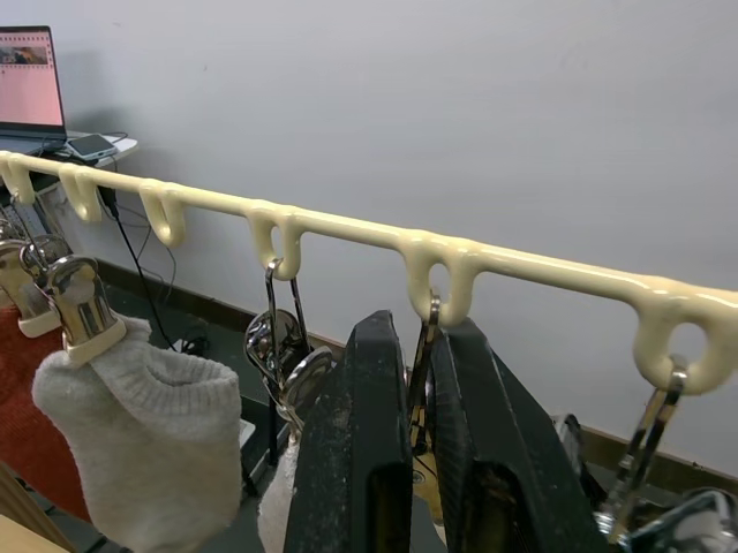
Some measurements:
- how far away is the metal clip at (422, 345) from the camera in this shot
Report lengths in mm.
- 90 millimetres.
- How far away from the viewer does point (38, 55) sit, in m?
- 0.959 metres.
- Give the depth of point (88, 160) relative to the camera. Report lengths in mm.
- 914 millimetres.
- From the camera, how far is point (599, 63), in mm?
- 618 millimetres.
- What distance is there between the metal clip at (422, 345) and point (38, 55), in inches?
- 48.1 inches.
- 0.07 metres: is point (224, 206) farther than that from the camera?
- Yes.
